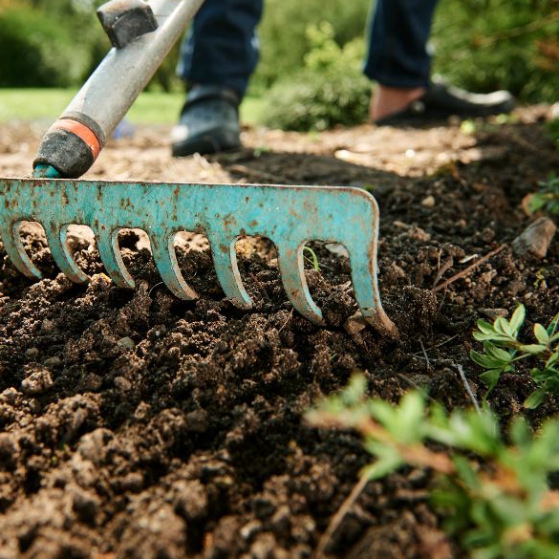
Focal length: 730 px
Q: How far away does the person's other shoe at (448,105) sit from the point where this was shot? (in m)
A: Approximately 1.48 m
